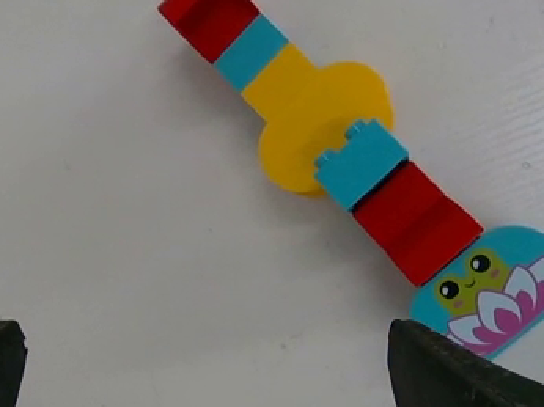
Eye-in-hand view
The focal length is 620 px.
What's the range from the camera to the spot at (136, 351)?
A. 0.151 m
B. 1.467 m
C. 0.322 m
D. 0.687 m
C. 0.322 m

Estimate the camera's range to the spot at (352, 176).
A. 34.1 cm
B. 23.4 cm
B. 23.4 cm

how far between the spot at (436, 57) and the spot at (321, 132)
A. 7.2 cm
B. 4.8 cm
A. 7.2 cm

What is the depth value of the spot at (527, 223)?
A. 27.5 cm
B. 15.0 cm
A. 27.5 cm

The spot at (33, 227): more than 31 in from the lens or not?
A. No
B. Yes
A. No

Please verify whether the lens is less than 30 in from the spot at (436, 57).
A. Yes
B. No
A. Yes

